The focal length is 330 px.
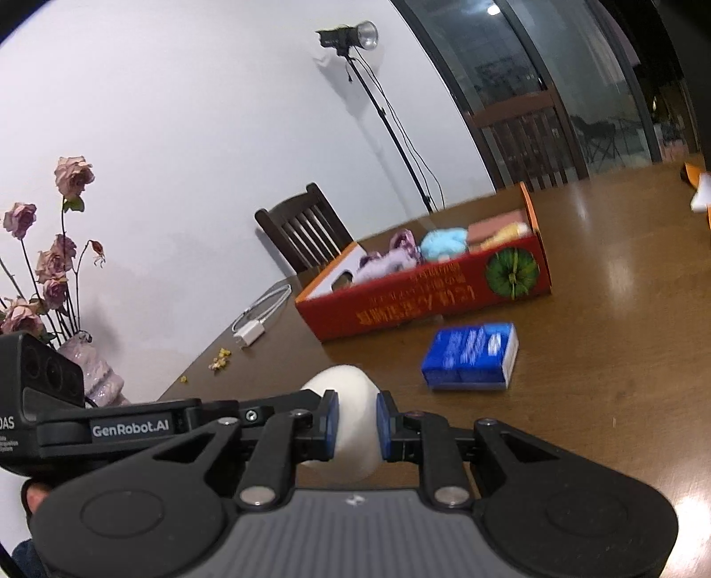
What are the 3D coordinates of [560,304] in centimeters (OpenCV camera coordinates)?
(19.9, -1.6, 27.8)

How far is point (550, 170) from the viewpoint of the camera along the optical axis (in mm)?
1045

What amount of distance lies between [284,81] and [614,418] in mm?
1764

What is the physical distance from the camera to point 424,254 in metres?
0.500

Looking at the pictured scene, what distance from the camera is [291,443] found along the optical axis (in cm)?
8.1

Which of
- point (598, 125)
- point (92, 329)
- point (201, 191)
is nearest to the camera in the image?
point (92, 329)

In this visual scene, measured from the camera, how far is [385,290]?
0.377 meters

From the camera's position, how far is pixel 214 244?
2.932 ft

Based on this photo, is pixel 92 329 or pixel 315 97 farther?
pixel 315 97

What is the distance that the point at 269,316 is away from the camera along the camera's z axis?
2.453 feet

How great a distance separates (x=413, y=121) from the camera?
1.669 meters

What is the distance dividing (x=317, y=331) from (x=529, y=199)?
339 mm

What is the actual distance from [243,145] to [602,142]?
2032 mm

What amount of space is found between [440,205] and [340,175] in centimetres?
70.1

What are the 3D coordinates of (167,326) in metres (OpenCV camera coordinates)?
(-0.475, 0.013, 0.734)

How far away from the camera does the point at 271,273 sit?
1063mm

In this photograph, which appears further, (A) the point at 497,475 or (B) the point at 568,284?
(B) the point at 568,284

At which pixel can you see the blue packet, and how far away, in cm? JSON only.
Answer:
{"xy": [470, 358], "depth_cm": 25.1}
